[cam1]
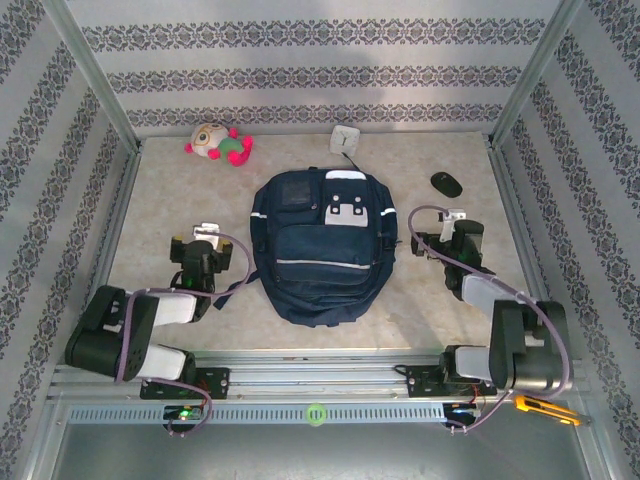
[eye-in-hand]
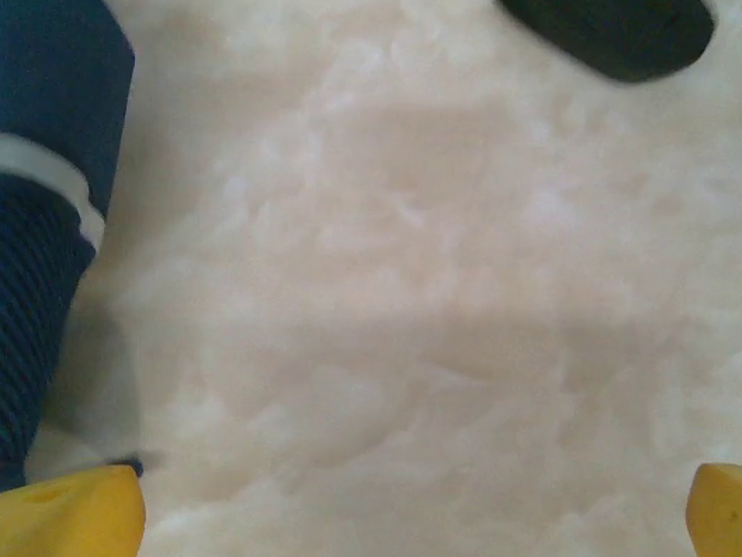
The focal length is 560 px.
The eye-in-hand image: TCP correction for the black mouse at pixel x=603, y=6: 75 mm to the right, then 78 mm up.
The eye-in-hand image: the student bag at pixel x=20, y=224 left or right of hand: Left.
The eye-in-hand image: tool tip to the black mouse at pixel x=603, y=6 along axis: 172 mm.
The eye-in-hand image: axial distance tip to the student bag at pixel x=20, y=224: 62 mm.
